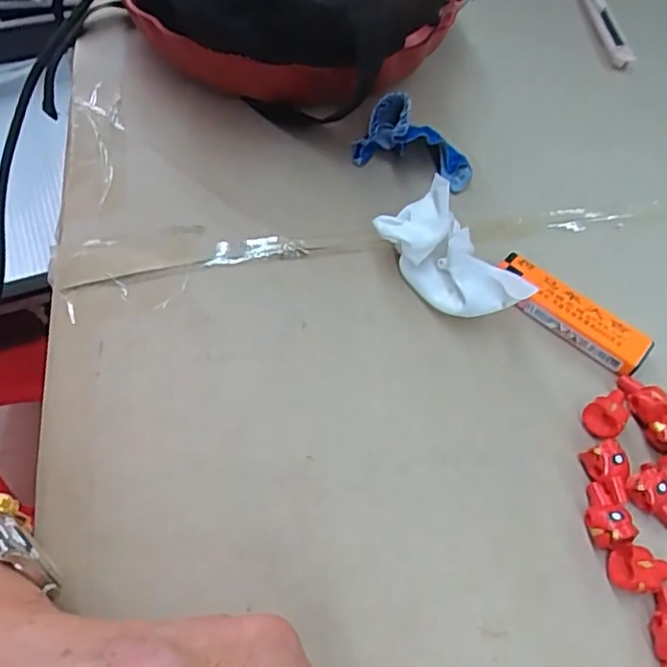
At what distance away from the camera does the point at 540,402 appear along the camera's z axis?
27.3 cm

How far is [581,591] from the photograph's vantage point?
233 millimetres

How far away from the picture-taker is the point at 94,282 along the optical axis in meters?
0.309

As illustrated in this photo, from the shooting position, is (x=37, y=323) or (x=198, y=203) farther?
(x=37, y=323)

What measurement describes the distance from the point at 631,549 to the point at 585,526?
21 millimetres

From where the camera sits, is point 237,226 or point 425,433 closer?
point 425,433

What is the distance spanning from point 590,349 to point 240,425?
0.169 metres

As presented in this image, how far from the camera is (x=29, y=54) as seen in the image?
72.4cm

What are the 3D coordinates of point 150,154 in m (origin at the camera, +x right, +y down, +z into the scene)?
(-0.108, -0.106, 0.358)

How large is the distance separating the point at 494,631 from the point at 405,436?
83 millimetres

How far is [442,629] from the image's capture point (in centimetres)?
22.3

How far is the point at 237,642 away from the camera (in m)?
0.159

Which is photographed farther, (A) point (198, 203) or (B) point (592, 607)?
(A) point (198, 203)

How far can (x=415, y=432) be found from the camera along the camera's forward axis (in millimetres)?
268

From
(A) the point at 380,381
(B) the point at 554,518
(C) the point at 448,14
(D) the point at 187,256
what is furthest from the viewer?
(C) the point at 448,14

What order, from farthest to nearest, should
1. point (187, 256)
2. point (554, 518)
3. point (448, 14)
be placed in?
point (448, 14) → point (187, 256) → point (554, 518)

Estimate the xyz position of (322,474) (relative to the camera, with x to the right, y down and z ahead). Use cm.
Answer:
(-0.5, 6.0, 25.7)

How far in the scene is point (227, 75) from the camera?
0.369 m

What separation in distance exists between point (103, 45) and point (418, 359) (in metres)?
0.343

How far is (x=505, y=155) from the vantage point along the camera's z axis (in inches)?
24.12

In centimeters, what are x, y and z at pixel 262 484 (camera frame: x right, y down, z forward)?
(-3.0, 6.4, 25.6)

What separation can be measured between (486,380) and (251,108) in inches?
9.52

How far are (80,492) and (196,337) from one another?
84 mm
